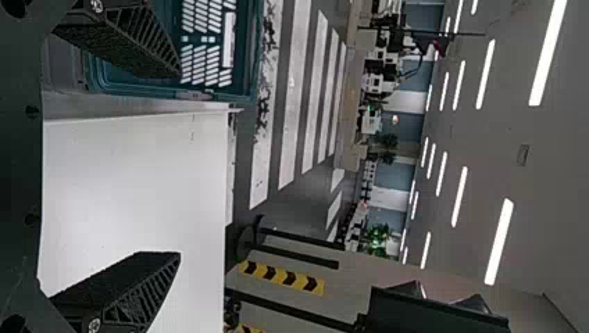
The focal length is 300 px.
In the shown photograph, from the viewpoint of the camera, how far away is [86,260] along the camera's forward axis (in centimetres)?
43.1

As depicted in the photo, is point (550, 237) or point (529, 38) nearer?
point (550, 237)

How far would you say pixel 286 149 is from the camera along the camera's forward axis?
353.6 centimetres

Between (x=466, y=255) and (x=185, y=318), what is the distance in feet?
17.88

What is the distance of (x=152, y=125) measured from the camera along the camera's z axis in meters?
0.51

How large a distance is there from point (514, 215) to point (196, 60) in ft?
13.69

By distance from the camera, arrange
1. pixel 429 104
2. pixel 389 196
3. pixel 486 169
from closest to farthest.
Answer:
1. pixel 486 169
2. pixel 429 104
3. pixel 389 196

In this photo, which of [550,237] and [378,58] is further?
[378,58]

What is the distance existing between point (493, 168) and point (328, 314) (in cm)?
348.7

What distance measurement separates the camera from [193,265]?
2.279 ft

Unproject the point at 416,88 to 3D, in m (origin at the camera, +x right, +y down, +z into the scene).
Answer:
(5.388, -3.427, 13.331)

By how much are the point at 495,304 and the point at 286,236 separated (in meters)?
1.89

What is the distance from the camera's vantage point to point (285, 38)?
2.98 metres

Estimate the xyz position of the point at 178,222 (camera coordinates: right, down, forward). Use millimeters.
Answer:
(-238, 119, 617)

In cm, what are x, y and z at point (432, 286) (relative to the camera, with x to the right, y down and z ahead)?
(125.6, 110.8, 272.3)

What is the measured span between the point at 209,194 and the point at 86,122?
1.135ft

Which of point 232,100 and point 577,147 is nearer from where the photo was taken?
point 232,100

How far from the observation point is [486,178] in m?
4.64

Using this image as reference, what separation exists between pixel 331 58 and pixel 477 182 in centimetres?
324.4

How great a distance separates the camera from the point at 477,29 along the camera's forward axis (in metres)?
6.62

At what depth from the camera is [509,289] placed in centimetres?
274.7

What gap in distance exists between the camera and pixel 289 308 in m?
1.79

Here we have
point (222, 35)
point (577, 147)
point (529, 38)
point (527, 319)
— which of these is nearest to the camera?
point (222, 35)
